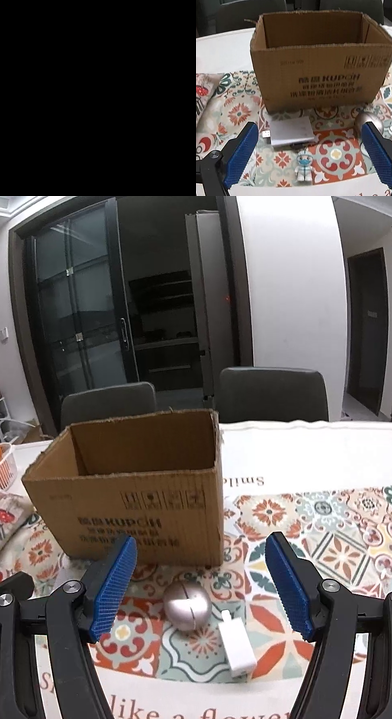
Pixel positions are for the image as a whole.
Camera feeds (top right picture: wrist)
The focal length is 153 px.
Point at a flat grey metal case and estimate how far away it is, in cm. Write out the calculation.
Pixel: (291, 131)
Endpoints: (270, 134), (312, 129)
Size in the image = sqrt((312 - 270)^2 + (134 - 129)^2) = 42 px
Real size ≈ 7.4 cm
Depth = focal length * real size / size in the image = 153 * 7.4 / 42 = 27.0 cm
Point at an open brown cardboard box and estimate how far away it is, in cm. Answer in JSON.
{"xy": [324, 61], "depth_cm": 21.5}
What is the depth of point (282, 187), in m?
0.195
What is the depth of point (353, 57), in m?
0.215
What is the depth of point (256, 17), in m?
0.622
